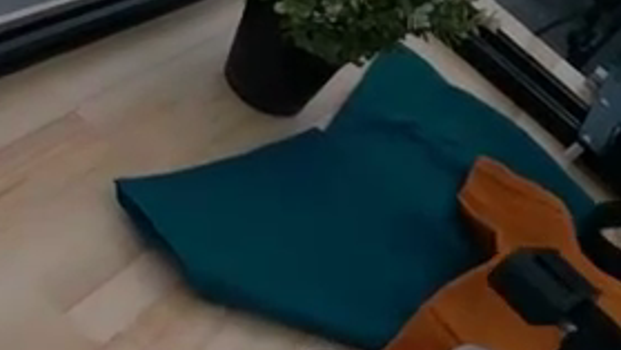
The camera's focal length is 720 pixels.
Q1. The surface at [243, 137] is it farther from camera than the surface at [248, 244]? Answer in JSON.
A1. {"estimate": true}

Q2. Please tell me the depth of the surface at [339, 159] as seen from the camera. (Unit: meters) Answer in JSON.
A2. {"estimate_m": 0.508}

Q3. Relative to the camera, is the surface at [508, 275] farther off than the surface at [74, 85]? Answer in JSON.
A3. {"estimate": false}

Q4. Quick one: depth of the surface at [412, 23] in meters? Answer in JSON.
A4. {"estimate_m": 0.417}

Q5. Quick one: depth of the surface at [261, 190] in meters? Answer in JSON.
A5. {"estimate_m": 0.446}

